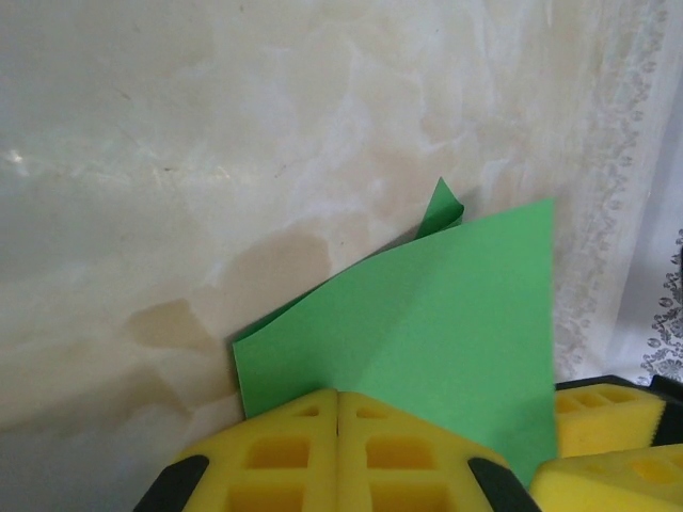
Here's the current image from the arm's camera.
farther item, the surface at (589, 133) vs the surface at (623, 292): The surface at (623, 292).
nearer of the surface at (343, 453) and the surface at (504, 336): The surface at (343, 453).
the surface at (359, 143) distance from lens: 3 inches.
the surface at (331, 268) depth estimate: 3 inches.
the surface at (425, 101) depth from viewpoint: 4 inches.
